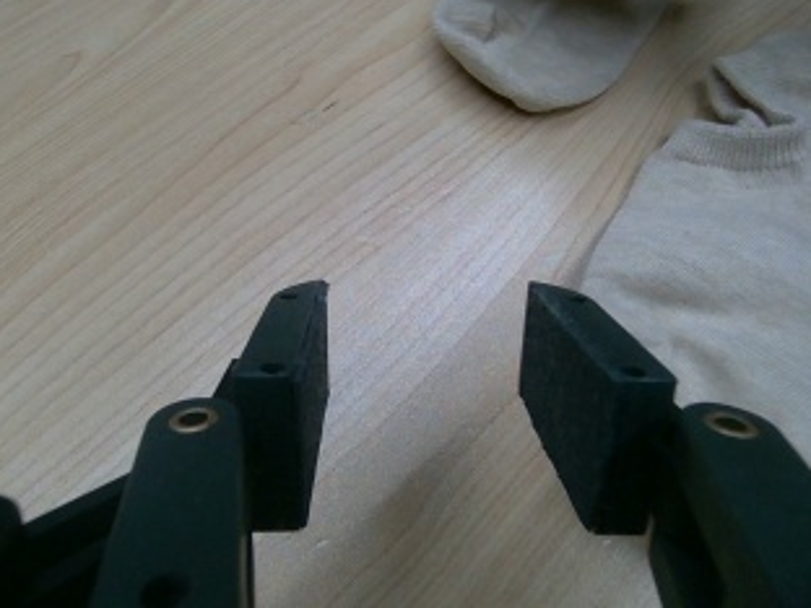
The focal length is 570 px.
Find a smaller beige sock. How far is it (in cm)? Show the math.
Position in the image: (544, 40)
Edge pixels: (448, 48), (638, 48)
Size in pixels = 638 − 448 = 190 px
Real size ≈ 6.9 cm
Depth = focal length × real size / size in pixels = 570 × 6.9 / 190 = 20.7 cm
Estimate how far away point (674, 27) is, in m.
0.206
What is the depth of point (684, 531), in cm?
6.5
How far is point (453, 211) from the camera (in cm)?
17.4
